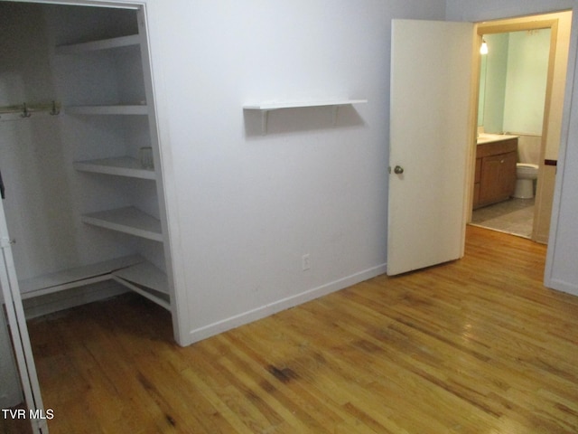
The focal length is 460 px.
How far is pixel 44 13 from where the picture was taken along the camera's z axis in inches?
124

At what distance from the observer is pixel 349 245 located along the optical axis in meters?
3.69

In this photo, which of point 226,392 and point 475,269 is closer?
point 226,392

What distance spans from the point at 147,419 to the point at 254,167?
1586 mm

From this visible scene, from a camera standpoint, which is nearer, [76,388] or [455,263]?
[76,388]

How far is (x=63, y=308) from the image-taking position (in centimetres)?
352

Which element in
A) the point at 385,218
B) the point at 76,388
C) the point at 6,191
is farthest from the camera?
the point at 385,218

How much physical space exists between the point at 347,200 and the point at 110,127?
6.26ft

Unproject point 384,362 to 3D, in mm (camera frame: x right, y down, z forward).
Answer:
(556, 846, 2691)

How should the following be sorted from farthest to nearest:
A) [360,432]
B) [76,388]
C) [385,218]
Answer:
[385,218] > [76,388] > [360,432]

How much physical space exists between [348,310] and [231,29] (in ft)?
6.69

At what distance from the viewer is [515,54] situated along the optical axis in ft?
20.6

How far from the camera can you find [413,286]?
3.71 metres

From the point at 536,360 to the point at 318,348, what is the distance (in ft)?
4.12

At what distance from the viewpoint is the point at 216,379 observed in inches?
102

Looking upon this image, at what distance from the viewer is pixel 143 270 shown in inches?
136

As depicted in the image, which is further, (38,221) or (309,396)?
(38,221)

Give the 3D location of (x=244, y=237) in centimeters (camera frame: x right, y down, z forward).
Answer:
(-30, 14, 308)

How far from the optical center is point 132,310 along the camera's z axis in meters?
3.47

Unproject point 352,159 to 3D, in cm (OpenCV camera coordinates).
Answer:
(49, -44, 354)

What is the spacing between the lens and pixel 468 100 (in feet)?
12.7

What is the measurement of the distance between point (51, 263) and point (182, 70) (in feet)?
6.09

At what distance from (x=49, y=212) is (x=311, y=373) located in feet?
7.33
